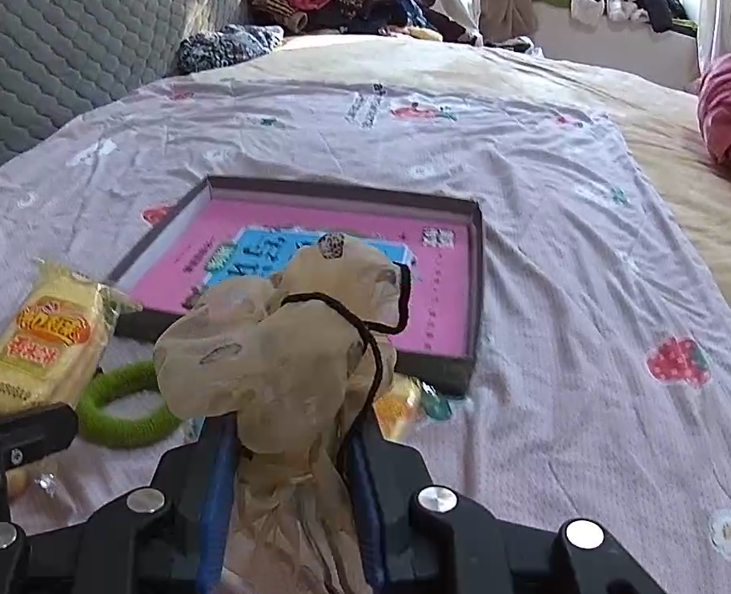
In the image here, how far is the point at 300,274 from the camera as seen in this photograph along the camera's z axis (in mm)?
118

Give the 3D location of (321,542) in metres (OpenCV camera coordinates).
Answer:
(-0.008, 0.054, 0.098)

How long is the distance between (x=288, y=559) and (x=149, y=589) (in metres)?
0.04

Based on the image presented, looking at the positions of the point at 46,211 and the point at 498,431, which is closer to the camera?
the point at 498,431

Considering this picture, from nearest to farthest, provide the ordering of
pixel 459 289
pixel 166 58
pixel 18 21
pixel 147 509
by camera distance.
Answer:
pixel 147 509 < pixel 459 289 < pixel 18 21 < pixel 166 58

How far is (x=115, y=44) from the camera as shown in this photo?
3.089 ft

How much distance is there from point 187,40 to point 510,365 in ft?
4.32

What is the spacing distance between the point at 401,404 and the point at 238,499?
0.19m

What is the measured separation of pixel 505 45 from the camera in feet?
6.94

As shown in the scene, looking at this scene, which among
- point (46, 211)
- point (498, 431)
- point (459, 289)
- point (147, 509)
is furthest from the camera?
point (46, 211)

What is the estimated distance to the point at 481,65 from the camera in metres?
1.23

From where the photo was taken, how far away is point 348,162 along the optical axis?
0.60 m

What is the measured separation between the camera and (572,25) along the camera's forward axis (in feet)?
7.47

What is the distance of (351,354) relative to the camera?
0.10m

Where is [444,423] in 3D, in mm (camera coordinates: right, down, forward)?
(52, 81, 308)

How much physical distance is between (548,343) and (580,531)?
317 mm

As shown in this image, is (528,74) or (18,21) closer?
(18,21)

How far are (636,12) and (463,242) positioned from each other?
8.756ft

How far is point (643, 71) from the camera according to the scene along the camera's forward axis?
2.31 meters

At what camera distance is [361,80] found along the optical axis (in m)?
1.02

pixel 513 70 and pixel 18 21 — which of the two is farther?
pixel 513 70

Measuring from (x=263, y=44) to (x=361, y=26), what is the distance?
1.866 ft

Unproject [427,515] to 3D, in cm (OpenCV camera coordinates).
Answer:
(1.1, 3.6, 7.4)
